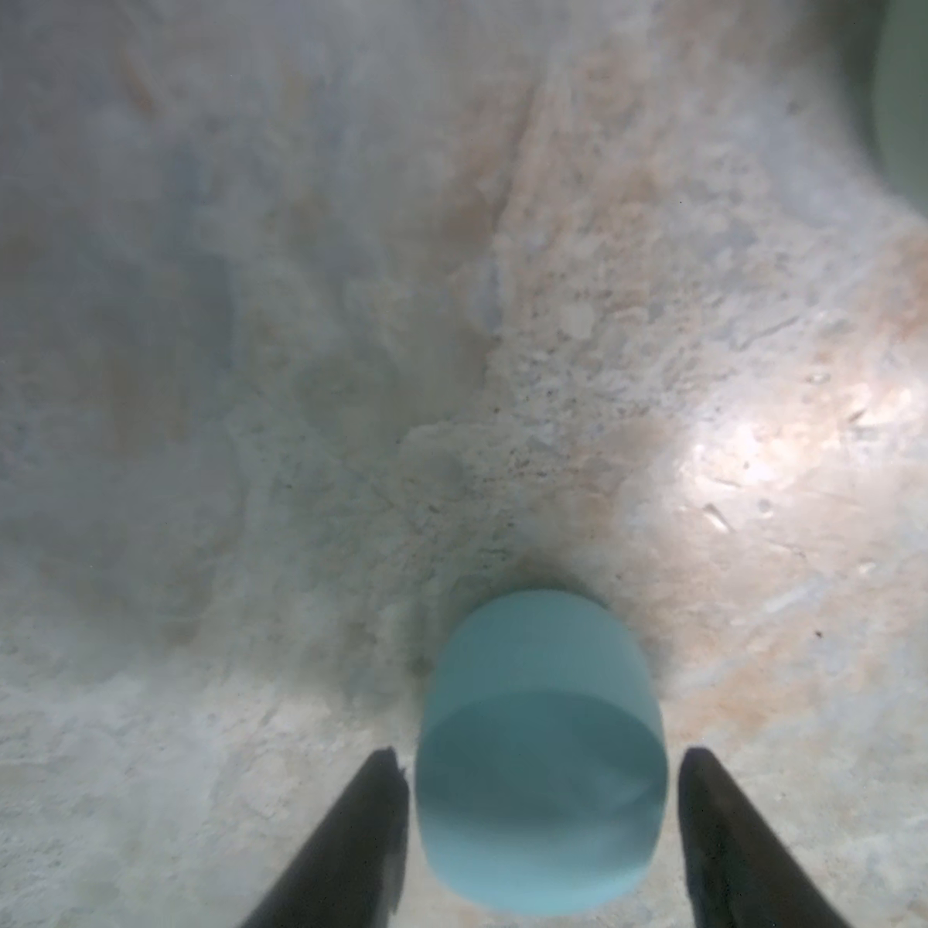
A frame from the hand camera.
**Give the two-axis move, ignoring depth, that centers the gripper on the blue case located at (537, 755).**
left 0.000m, up 0.020m

